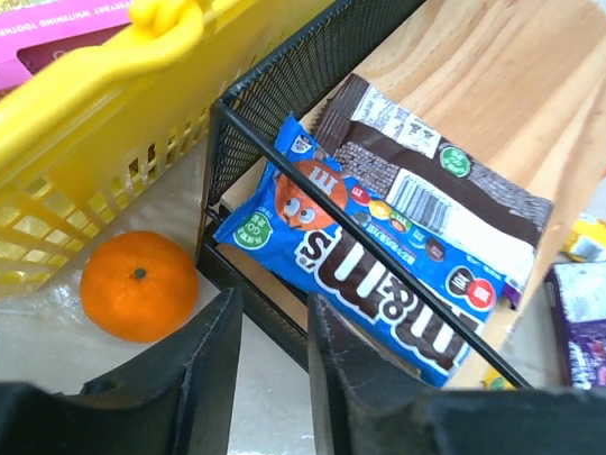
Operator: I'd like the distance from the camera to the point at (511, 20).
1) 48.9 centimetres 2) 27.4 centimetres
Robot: 2
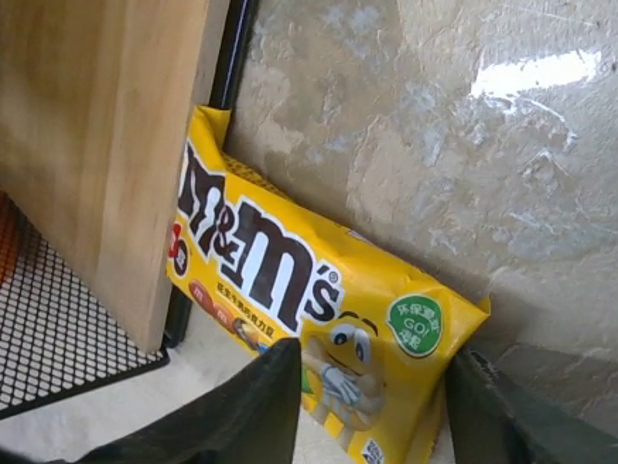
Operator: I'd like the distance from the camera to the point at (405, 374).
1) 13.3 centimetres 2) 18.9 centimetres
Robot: 1
